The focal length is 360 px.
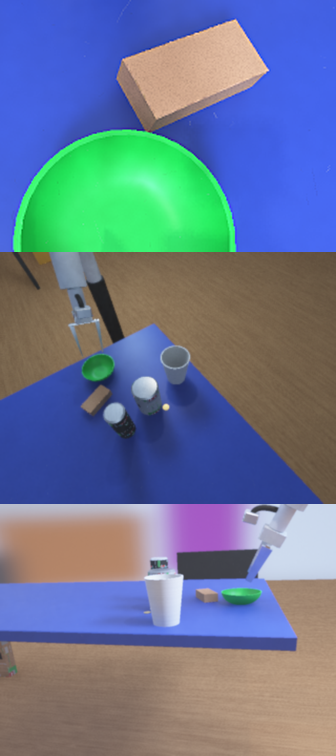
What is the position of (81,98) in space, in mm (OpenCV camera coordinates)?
(-55, -17, 232)

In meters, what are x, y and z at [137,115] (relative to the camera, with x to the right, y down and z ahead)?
(-0.020, -0.006, 0.238)

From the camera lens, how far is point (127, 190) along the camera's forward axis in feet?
0.703

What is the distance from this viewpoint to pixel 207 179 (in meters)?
0.201

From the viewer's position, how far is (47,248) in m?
0.182

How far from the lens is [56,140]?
0.217m

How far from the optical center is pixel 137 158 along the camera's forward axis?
211 millimetres

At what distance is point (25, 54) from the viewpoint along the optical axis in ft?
0.763

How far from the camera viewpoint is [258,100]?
27.2 centimetres

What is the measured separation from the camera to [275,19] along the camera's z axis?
307mm

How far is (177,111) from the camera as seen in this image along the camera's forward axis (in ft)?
0.732
